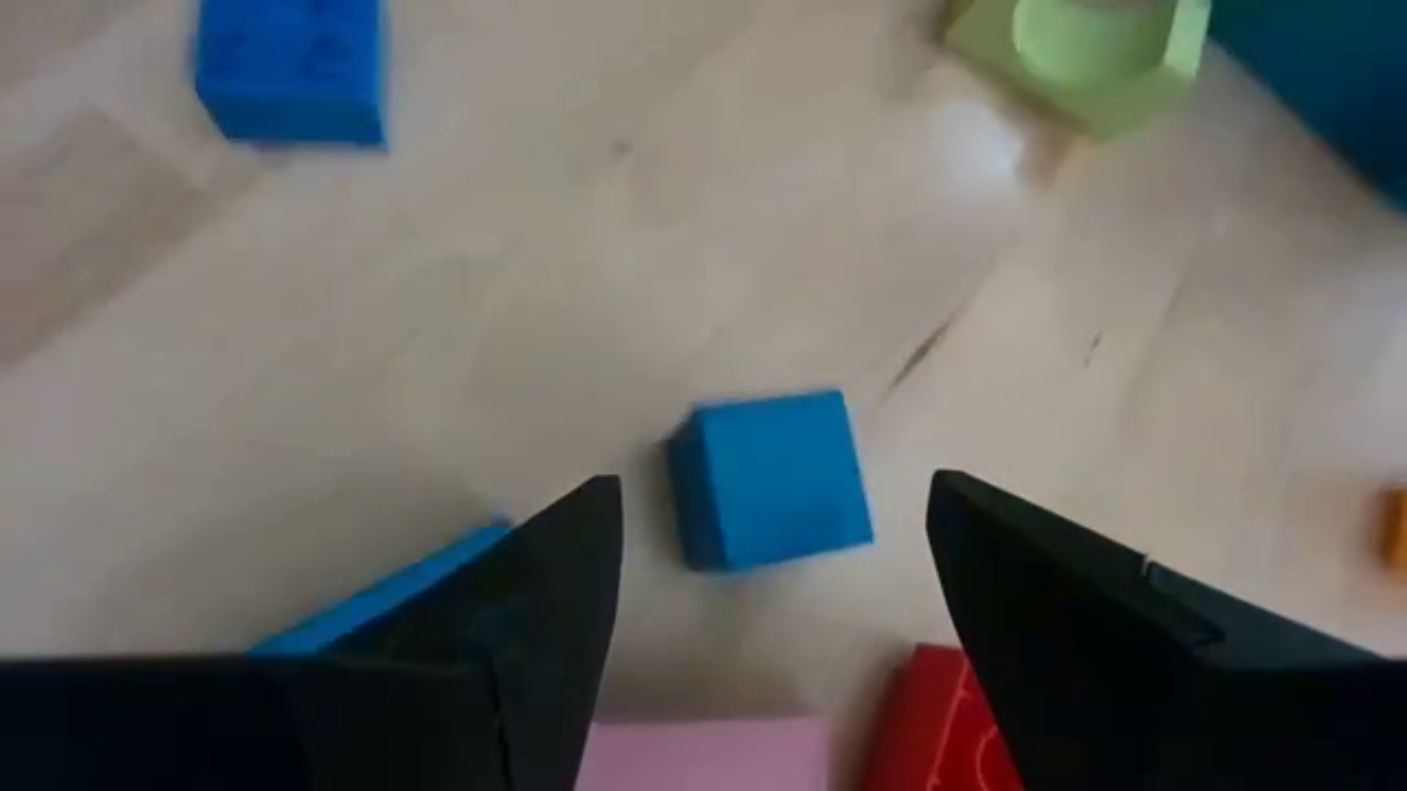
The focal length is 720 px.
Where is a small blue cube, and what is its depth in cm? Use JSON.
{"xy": [763, 460], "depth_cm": 12.9}
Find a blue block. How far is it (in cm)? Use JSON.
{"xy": [291, 75], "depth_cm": 13.7}
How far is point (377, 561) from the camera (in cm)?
13.6
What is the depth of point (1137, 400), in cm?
18.8
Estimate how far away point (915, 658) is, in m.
0.150
